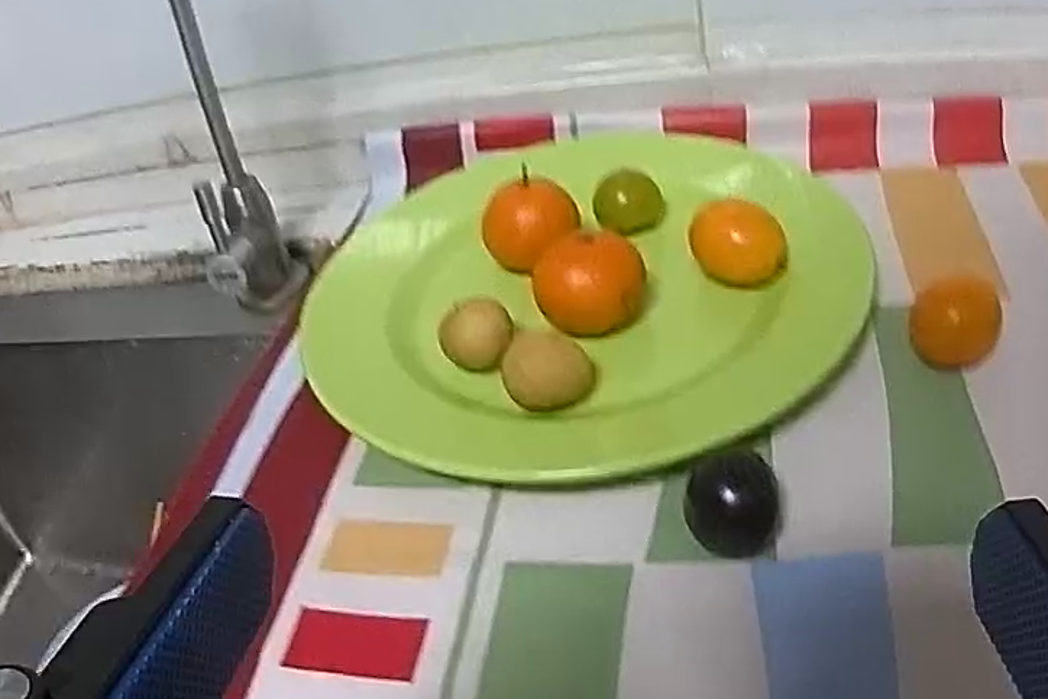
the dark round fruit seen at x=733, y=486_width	2.5 cm
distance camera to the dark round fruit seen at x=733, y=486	23.1 cm
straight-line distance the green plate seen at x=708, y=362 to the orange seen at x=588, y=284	4.9 cm
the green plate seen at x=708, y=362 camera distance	30.1 cm
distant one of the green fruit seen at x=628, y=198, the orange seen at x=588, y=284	the green fruit
